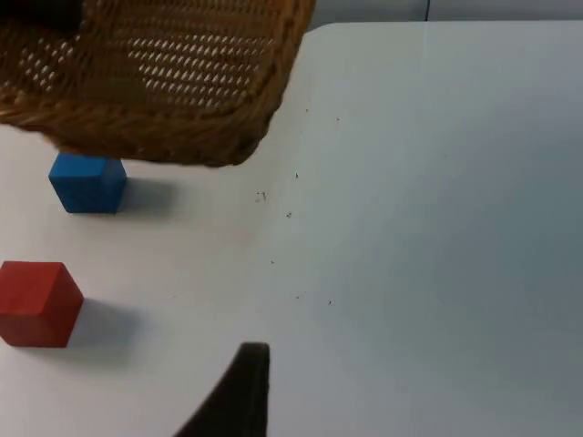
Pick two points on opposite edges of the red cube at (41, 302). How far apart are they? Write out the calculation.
Real size ≈ 6.8 cm
Endpoints: (41, 262), (41, 347)
Size in pixels = 347 − 262 = 85 px
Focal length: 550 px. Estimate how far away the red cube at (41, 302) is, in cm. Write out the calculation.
Distance from the camera = focal length × real size / size in pixels = 550 × 6.8 / 85 = 44.0 cm
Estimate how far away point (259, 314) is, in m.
0.455
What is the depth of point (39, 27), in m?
0.365
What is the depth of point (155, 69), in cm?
38.3
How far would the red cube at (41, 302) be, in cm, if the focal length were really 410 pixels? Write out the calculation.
Distance from the camera = focal length × real size / size in pixels = 410 × 6.8 / 85 = 32.8 cm
